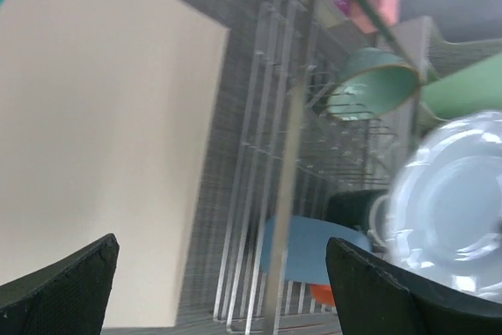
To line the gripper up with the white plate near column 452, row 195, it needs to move 177 millimetres right.
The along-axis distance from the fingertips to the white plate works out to 92 millimetres.
